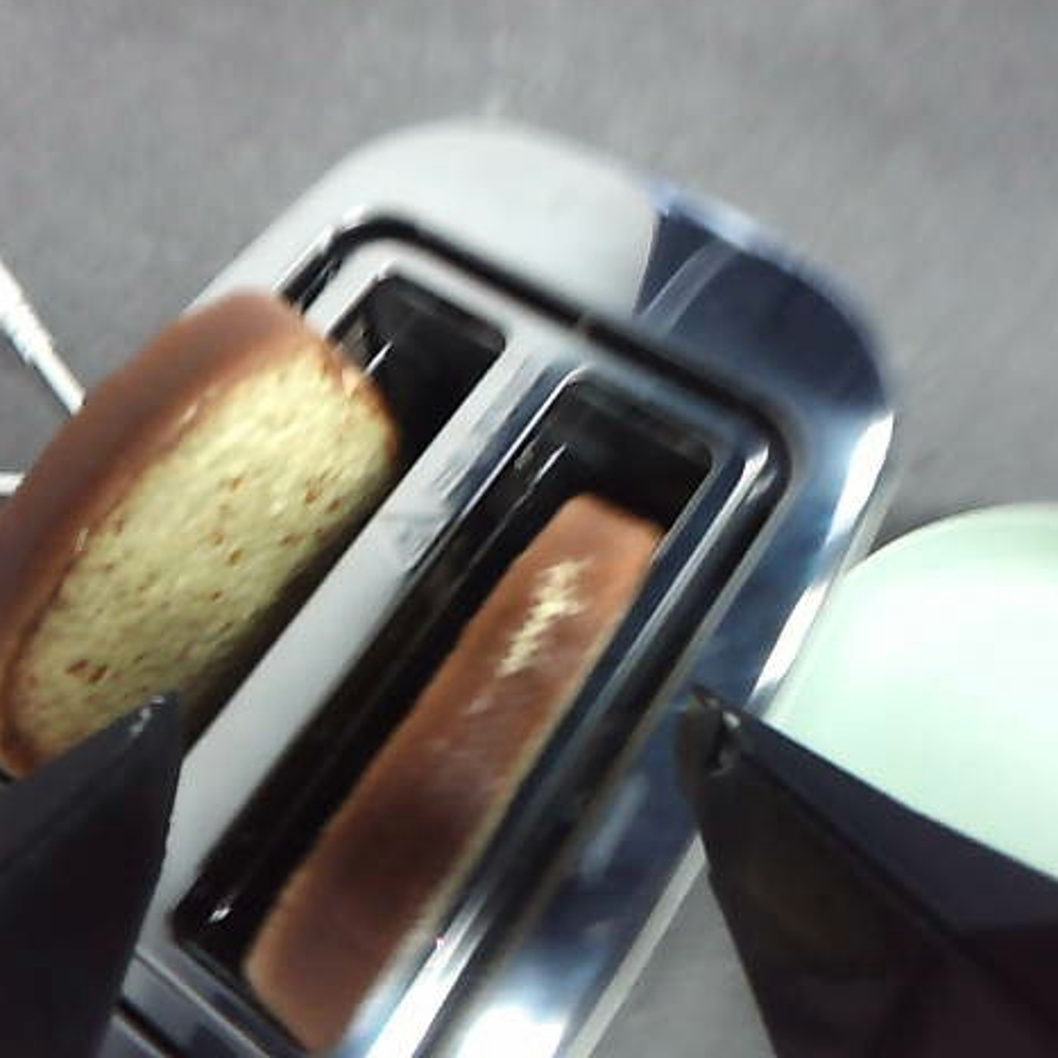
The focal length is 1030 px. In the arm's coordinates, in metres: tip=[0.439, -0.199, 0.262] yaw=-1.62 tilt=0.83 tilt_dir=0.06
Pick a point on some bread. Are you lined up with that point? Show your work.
Bread: pixel (161, 535)
Going straight down, the gripper lands at: (463, 791)
Offset right in the image ~ -0.058 m
Offset up in the image ~ 0.050 m
Image right, in the arm's axes = (cos(yaw), sin(yaw)) = (cos(-1.62), sin(-1.62)) = (-0.049, -0.999)
Image up, in the arm's axes = (-sin(yaw), cos(yaw)) = (0.999, -0.049)
Move = offset right * image right + offset up * image up = -0.058 * (-0.049, -0.999) + 0.050 * (0.999, -0.049) = (0.053, 0.055) m
Target = tip + move = (0.439, -0.199) + (0.053, 0.055) = (0.492, -0.144) m
Distance to move = sqrt(0.053**2 + 0.055**2) = 0.076 m
Lined up (within 0.02 m)? 0.076 >= 0.02, so no
